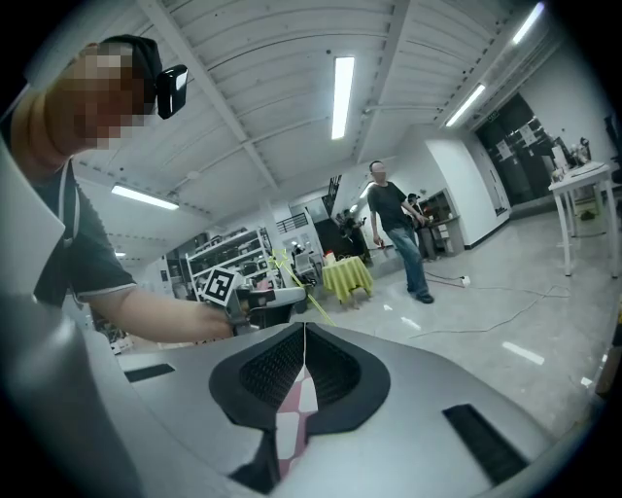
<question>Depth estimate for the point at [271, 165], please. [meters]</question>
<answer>Somewhere near 2.594 m.</answer>
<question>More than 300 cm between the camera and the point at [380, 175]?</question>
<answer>No.</answer>
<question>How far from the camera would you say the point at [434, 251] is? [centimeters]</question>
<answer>Roughly 245.7 cm from the viewpoint.</answer>
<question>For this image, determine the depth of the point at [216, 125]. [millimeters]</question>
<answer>The point at [216, 125] sits about 1350 mm away.</answer>
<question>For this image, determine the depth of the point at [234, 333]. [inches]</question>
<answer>Estimated at 9.4 in.</answer>
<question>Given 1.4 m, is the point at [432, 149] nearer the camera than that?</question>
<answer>No.</answer>
